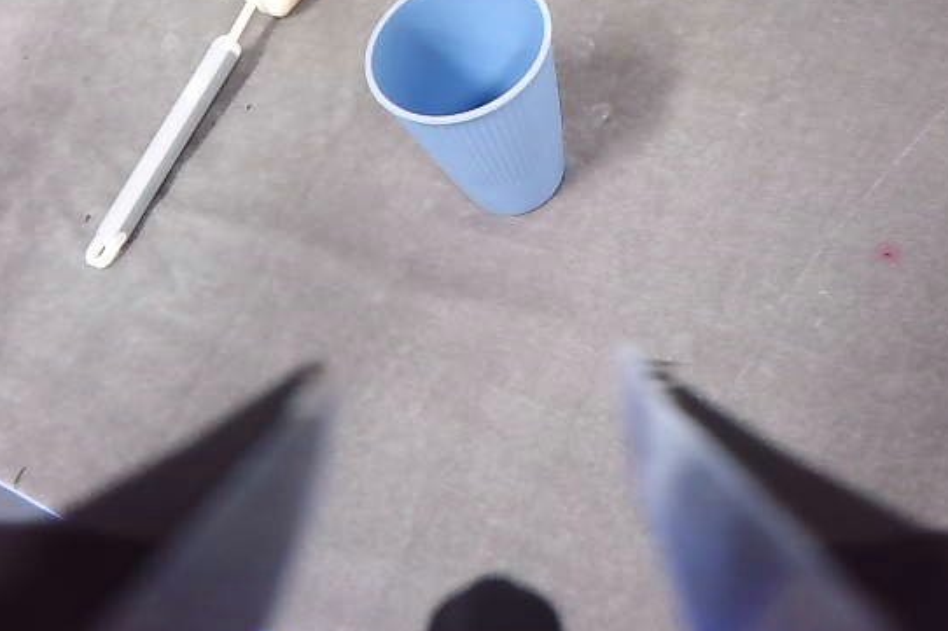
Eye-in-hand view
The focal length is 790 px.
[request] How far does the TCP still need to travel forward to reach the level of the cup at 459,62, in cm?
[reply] Along the tool axis, the cup at 459,62 sits beyond the tool tip by 28 cm.
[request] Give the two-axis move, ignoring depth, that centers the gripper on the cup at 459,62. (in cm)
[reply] To point right at the cup at 459,62, I need to shift 1 cm to the left and 1 cm up.
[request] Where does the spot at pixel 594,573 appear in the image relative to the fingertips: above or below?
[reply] In the image, the spot at pixel 594,573 is below the fingertips.
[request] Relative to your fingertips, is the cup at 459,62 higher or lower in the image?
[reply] The cup at 459,62 is higher in the image.
